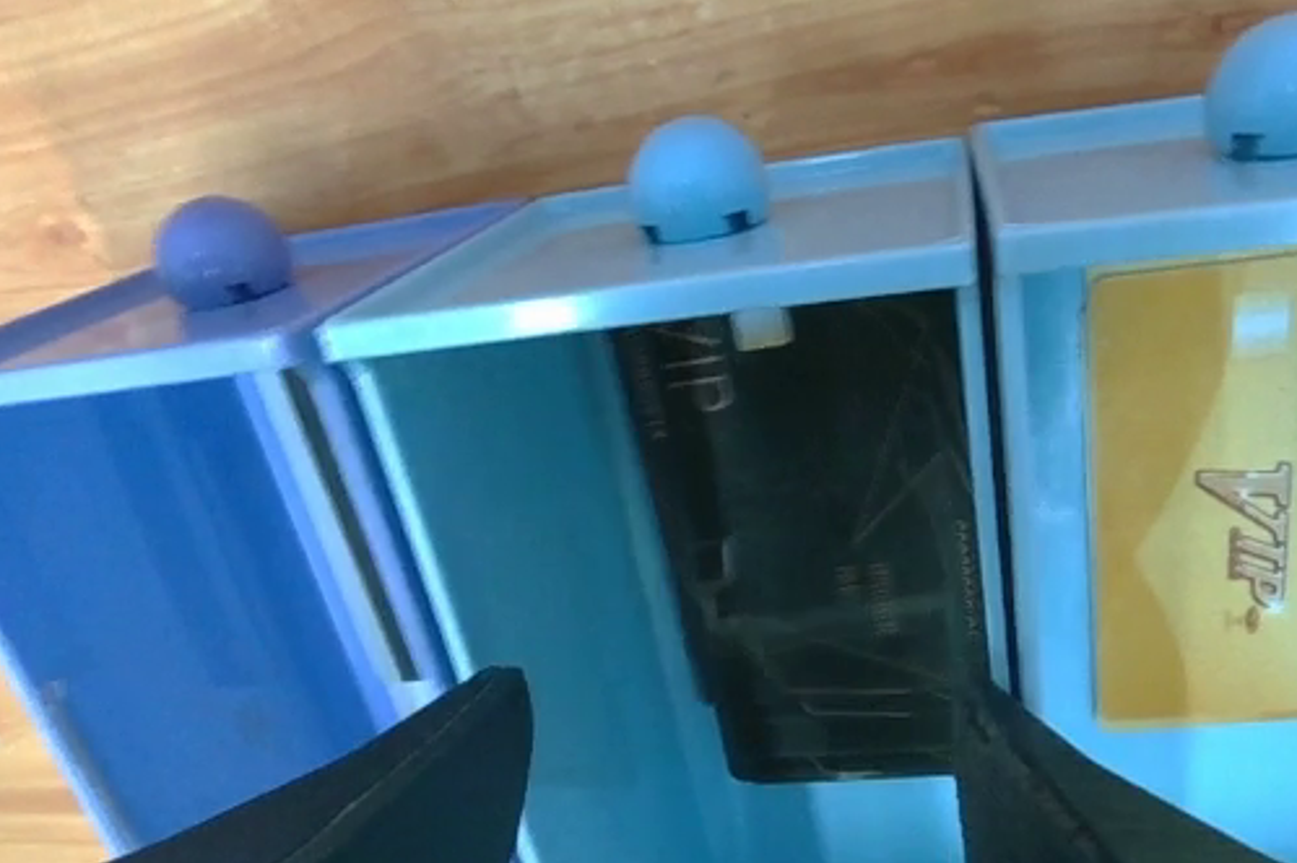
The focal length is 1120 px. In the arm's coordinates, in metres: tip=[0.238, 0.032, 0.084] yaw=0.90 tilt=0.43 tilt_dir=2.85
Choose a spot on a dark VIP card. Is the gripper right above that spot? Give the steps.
Dark VIP card: pixel (804, 440)
Spot straight below the gripper: (790, 533)
Error right in the image ~ 0.003 m
Error up in the image ~ 0.017 m
Image right, in the arm's axes = (cos(yaw), sin(yaw)) = (cos(0.90), sin(0.90)) = (0.622, 0.783)
Image up, in the arm's axes = (-sin(yaw), cos(yaw)) = (-0.783, 0.622)
Move = error right * image right + error up * image up = 0.003 * (0.622, 0.783) + 0.017 * (-0.783, 0.622) = (-0.011, 0.013) m
Goal = tip + move = (0.238, 0.032) + (-0.011, 0.013) = (0.227, 0.045) m
Length of the move = sqrt((-0.011)**2 + 0.013**2) = 0.017 m
Lined up (within 0.02 m)? 0.017 < 0.02, so yes
